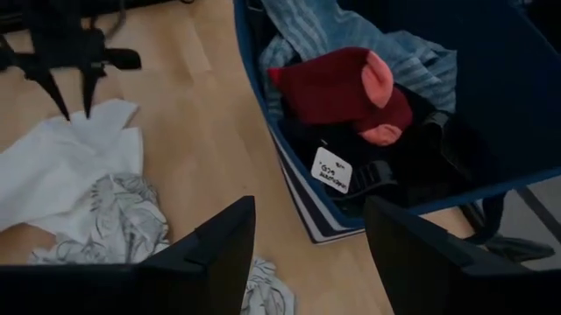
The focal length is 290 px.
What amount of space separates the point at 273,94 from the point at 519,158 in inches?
11.17

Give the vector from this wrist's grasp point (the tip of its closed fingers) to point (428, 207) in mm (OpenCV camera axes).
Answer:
(104, 19, 112)

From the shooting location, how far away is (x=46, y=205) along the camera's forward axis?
39.5 centimetres

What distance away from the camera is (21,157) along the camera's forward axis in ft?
1.384

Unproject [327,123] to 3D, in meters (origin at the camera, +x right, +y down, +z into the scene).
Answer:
(0.053, -0.041, 0.326)

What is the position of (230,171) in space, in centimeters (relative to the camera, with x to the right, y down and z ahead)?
(-8.6, 2.1, 48.1)

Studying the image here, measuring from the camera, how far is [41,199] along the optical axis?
0.396 m

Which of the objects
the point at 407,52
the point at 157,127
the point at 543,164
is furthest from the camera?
the point at 157,127

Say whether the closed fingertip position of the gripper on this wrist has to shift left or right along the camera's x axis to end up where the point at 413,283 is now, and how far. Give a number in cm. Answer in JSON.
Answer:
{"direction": "right", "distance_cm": 2.4}

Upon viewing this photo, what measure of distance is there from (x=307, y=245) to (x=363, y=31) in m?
0.324

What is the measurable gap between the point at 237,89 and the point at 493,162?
1.411 feet

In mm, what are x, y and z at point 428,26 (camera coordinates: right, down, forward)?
(210, -190, 403)

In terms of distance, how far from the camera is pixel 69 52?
1.145ft

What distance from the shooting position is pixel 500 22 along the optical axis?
32.0 cm

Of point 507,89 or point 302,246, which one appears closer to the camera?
point 507,89

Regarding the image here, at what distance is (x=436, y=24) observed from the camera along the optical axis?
0.392 m

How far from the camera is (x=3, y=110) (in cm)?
50.0

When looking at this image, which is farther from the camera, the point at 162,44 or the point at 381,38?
the point at 162,44

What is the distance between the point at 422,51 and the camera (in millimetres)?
383

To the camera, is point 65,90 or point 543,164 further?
point 65,90

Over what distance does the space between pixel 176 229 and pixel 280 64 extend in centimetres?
28.7

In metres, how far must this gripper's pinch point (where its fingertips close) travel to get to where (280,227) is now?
0.348

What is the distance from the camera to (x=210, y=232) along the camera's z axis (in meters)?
0.073

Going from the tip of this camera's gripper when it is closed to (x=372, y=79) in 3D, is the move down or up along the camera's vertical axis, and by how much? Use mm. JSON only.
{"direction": "up", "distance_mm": 101}

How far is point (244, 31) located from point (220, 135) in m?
0.228

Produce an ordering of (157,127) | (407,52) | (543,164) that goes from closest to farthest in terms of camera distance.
(543,164)
(407,52)
(157,127)

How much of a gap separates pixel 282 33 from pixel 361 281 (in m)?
0.367
